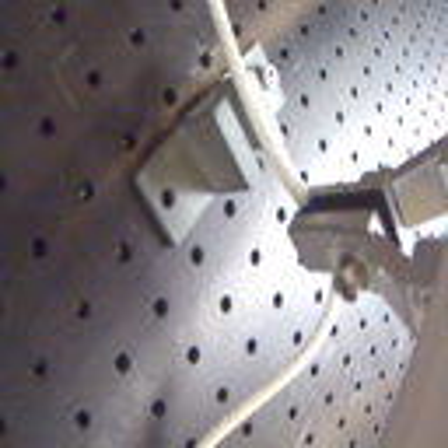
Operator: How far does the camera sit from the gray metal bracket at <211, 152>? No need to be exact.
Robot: Around 0.15 m
